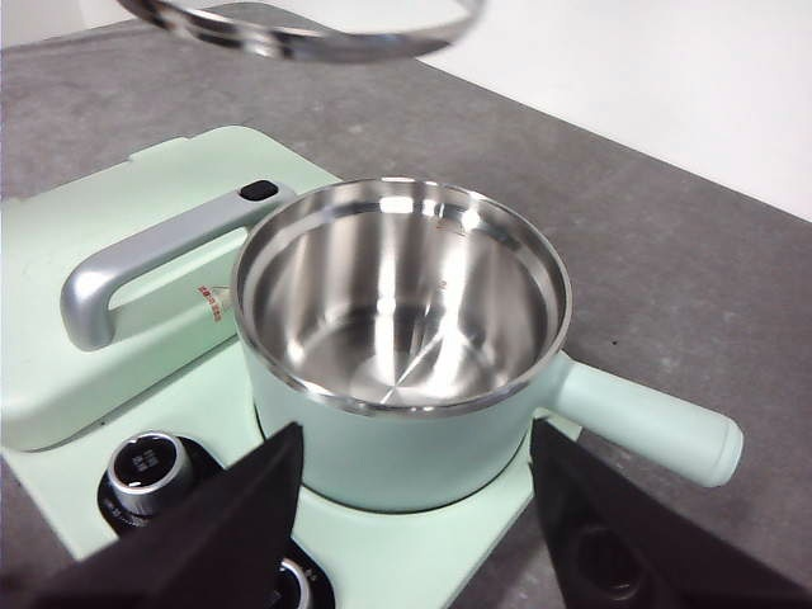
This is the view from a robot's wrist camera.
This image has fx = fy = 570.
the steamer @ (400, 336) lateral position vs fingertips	left by 1.0 centimeters
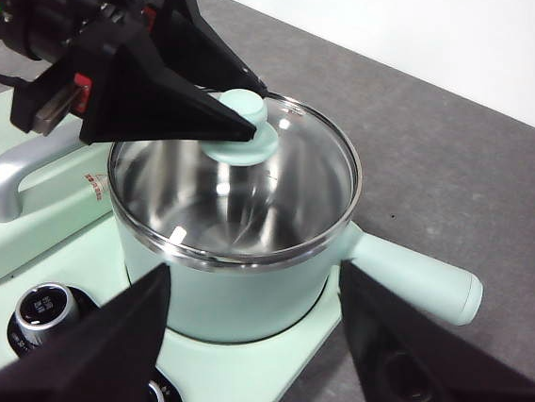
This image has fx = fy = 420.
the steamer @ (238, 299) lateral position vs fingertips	left by 0.9 centimeters
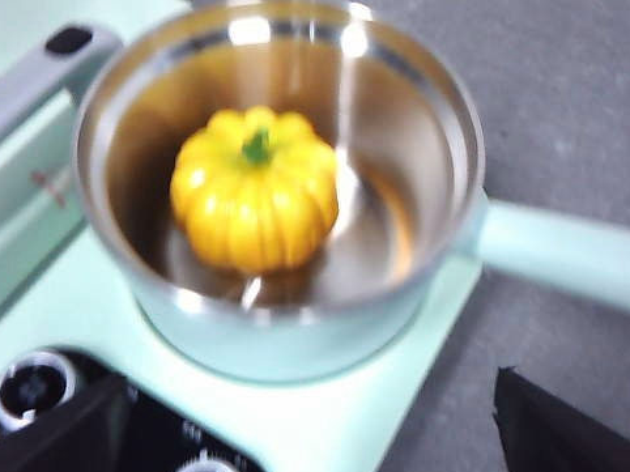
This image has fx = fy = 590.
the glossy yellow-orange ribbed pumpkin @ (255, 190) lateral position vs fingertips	left by 2.4 centimeters
